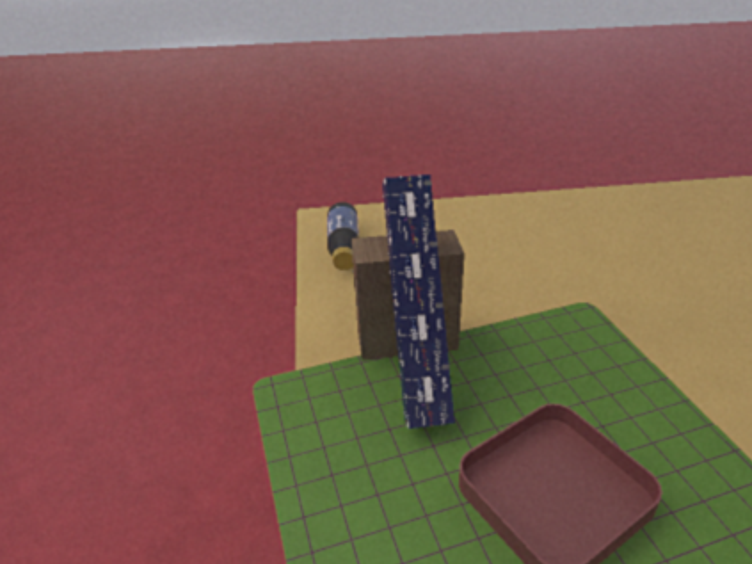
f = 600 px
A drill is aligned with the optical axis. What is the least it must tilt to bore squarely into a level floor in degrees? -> 54°
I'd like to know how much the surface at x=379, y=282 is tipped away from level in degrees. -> 90°
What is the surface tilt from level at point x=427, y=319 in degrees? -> 55°
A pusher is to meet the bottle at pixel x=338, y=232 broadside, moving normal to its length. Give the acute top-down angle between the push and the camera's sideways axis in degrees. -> 2°
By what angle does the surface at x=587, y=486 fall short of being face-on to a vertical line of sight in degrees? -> 0°
